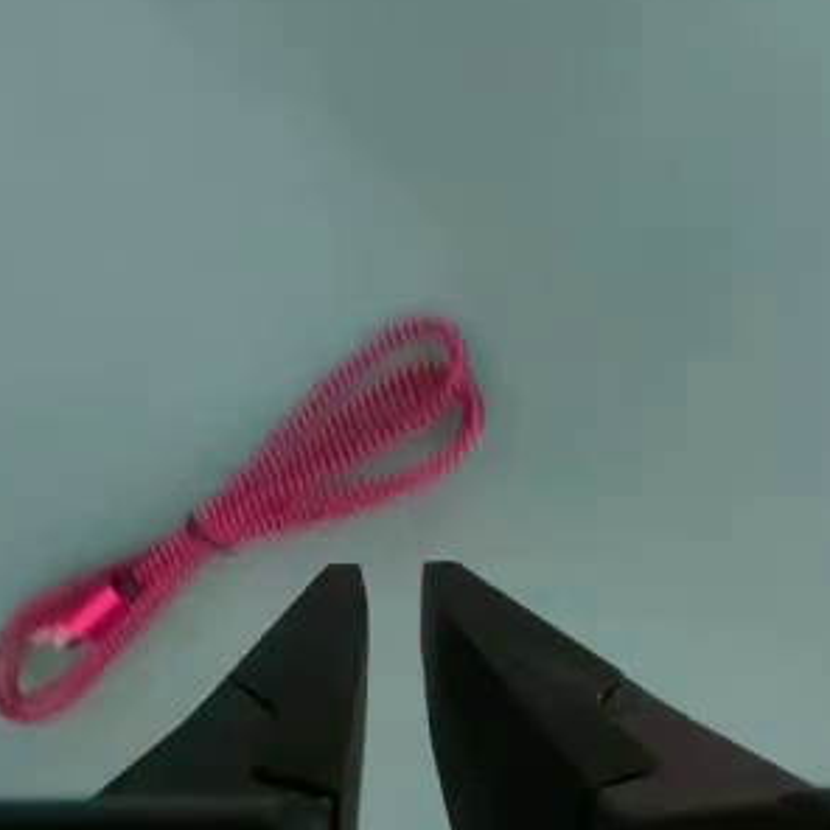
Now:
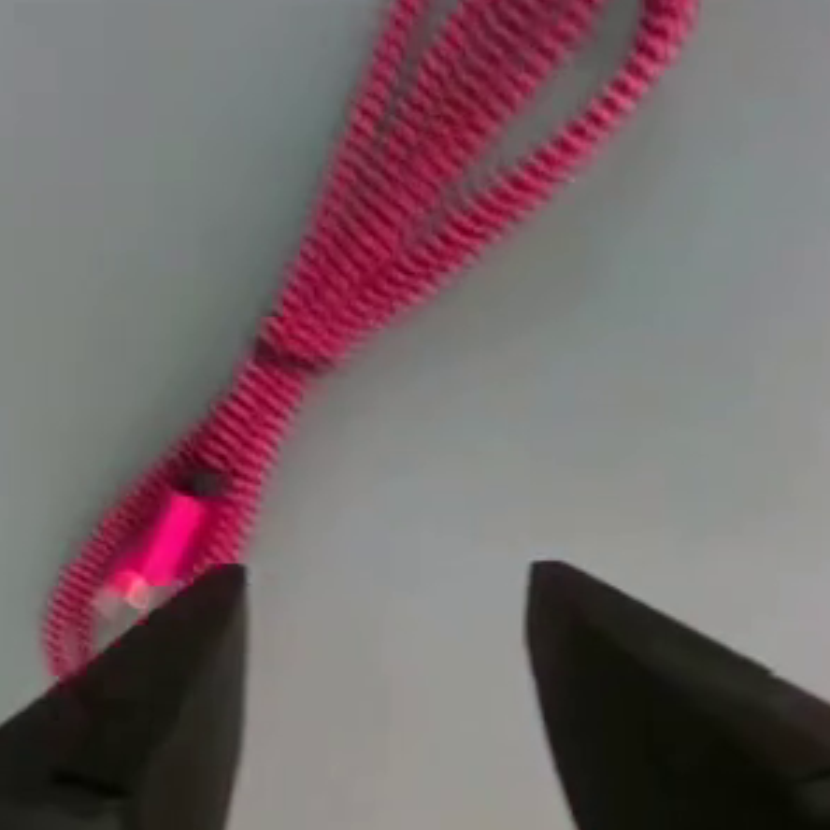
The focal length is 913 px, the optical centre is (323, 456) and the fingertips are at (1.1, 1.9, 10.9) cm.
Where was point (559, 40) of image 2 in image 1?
[411, 425]
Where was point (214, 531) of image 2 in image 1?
[121, 617]
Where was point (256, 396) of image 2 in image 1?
[177, 549]
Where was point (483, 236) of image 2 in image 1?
[342, 511]
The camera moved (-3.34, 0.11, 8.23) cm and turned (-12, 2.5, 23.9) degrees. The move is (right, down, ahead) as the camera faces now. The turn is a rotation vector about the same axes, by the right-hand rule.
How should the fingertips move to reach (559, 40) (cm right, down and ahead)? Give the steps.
Same point in image 1: (411, 425)
Lens distortion: small
Corrected for the turn = (411, 425) rotated by (12, -2.5, -23.9) degrees = (313, 209)
Shift in x = 313 − 559 = -246 px
Pixels from centre = 313 − 323 = -10 px
Depth = (focal length × move right − pixels from centre × move ahead) ÷ shift = (913 × (-3.34) − (-10) × 8.23) ÷ (-246) = (-3049.42 − (-82.3)) ÷ (-246) = -2967.12 ÷ (-246) = 12.1 cm
Right of the camera = (x − centre x) × depth ÷ focal length = (559 − 323) × 12.1 ÷ 913 = 3.1 cm
Down from the camera = (y − centre y) × depth ÷ focal length = (40 − 456) × 12.1 ÷ 913 = -5.5 cm
From the fingertips = (right, down, depth) − fingertips = (3.1, -5.5, 12.1) − (1.1, 1.9, 10.9) = (2.0, -7.4, 1.2) cm
Between the fingers? no
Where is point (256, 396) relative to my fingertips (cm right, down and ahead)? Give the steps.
Same point in image 1: (177, 549)
Lens distortion: small
Corrected for the turn = (177, 549) rotated by (12, -2.5, -23.9) degrees = (149, 422)
Shift in x = 149 − 256 = -107 px
Pixels from centre = 149 − 323 = -174 px
Depth = (focal length × move right − pixels from centre × move ahead) ÷ shift = (913 × (-3.34) − (-174) × 8.23) ÷ (-107) = (-3049.42 − (-1432.02)) ÷ (-107) = -1617.4 ÷ (-107) = 15.1 cm
Right of the camera = (x − centre x) × depth ÷ focal length = (256 − 323) × 15.1 ÷ 913 = -1.1 cm
Down from the camera = (y − centre y) × depth ÷ focal length = (396 − 456) × 15.1 ÷ 913 = -1.0 cm
From the fingertips = (right, down, depth) − fingertips = (-1.1, -1.0, 15.1) − (1.1, 1.9, 10.9) = (-2.2, -2.9, 4.2) cm
Between the fingers? no
